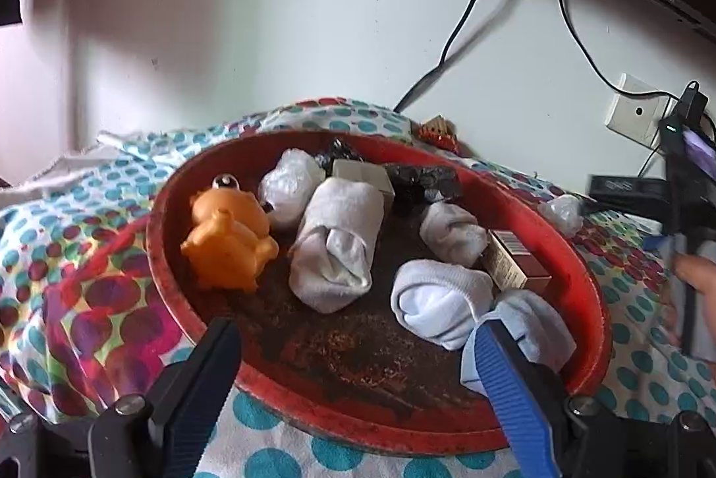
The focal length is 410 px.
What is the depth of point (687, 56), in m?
0.407
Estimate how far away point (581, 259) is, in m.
0.298
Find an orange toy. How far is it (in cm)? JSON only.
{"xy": [230, 246], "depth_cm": 21.1}
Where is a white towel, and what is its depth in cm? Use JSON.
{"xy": [332, 252], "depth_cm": 23.9}
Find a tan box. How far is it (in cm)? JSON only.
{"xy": [508, 262], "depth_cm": 29.4}
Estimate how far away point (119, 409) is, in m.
0.069
